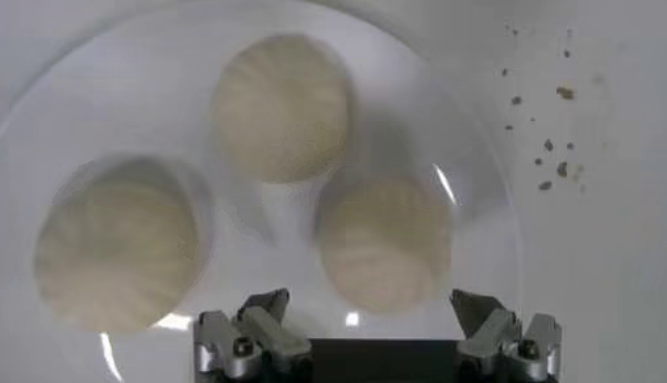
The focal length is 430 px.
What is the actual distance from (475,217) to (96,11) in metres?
0.27

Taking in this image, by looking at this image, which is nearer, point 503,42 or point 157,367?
point 157,367

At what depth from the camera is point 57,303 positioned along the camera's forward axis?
0.24 m

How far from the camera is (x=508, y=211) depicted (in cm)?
28.6

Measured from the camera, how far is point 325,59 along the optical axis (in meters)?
0.27

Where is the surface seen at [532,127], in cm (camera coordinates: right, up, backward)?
(14.2, 4.6, -30.2)

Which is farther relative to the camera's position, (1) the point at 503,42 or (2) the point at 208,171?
(1) the point at 503,42

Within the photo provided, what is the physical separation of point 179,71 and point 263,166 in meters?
0.07

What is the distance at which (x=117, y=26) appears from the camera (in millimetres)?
240

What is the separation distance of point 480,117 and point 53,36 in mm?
272

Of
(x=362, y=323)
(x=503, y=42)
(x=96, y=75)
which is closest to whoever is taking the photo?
(x=96, y=75)

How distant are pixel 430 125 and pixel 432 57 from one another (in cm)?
5.1

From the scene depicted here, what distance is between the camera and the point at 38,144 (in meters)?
0.24

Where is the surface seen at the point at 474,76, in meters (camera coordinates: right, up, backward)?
(0.098, 0.080, -0.297)

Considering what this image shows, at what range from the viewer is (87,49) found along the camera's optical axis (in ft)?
0.78

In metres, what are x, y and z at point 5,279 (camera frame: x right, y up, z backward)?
(-0.176, -0.048, -0.237)

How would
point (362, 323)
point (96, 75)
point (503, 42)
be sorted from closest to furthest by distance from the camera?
point (96, 75) → point (362, 323) → point (503, 42)

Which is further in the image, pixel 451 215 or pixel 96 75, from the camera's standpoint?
pixel 451 215

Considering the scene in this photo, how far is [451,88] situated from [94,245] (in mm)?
241

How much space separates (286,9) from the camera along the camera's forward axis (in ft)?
0.84

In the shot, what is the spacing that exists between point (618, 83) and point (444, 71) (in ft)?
0.46

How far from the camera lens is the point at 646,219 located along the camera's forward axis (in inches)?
12.35

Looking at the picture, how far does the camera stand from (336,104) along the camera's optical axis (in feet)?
0.89
